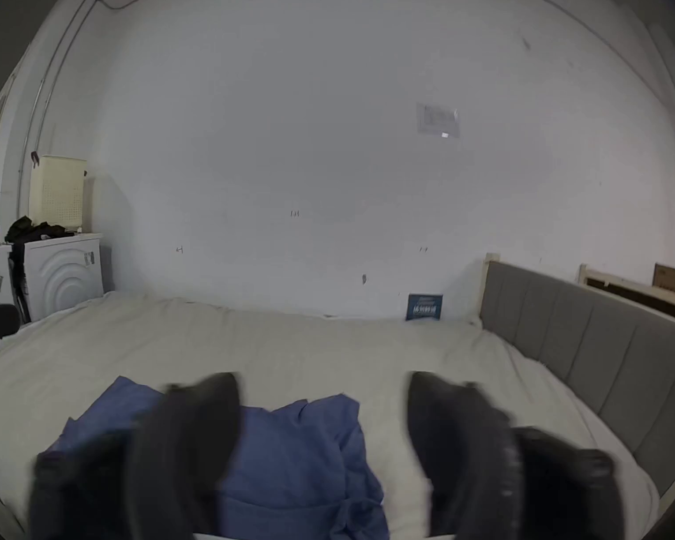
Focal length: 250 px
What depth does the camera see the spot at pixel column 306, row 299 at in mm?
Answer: 1187 mm
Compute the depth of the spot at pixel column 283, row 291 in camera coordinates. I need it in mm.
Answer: 1184 mm
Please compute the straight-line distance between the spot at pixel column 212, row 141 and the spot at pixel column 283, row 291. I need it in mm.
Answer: 856 mm
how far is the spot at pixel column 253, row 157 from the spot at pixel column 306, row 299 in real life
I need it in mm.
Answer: 732 mm
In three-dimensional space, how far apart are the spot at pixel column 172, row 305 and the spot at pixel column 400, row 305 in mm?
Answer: 1100 mm
